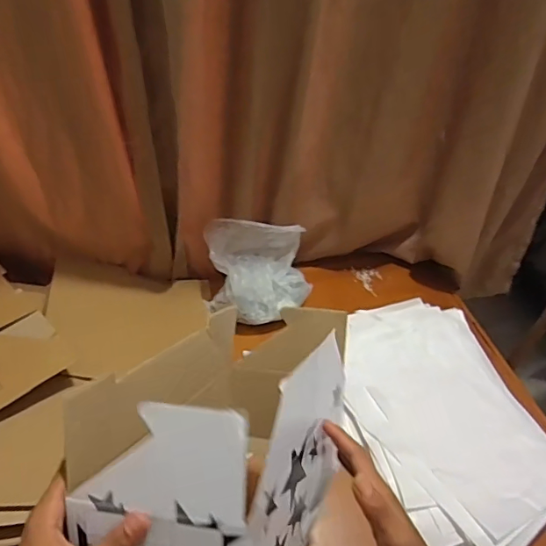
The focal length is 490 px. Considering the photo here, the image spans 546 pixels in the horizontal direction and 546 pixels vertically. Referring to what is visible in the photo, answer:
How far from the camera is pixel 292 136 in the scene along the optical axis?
2.792 ft

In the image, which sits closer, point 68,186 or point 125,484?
point 125,484

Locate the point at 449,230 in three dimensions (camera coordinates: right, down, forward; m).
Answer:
(0.361, -0.087, 1.019)

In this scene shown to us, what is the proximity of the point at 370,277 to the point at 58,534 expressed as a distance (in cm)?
87.0

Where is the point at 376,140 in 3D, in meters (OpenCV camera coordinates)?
(0.184, -0.236, 0.887)

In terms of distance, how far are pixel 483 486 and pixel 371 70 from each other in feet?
2.20

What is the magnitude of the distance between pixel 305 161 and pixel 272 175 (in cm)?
6.6

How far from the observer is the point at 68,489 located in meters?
0.37

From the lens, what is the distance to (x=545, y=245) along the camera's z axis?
1727 mm

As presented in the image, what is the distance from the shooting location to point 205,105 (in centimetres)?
78.5

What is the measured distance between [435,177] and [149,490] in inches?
31.67

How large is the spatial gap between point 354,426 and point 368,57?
59.6cm

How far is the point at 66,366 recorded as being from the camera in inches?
30.28

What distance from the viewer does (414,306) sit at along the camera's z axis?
3.380ft

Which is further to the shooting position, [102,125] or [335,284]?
[335,284]

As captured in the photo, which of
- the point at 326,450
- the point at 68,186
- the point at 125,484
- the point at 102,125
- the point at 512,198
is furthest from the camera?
the point at 512,198

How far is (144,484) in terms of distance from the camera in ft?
1.19

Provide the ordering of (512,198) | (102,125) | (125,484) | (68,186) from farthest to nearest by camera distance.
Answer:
(512,198), (68,186), (102,125), (125,484)

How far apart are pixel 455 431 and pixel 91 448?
650 millimetres

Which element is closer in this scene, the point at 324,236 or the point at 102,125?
the point at 102,125

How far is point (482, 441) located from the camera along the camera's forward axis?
32.58 inches

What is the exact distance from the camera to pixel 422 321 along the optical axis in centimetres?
98.6

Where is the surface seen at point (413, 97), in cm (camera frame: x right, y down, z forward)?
(23.1, -29.0, 82.2)
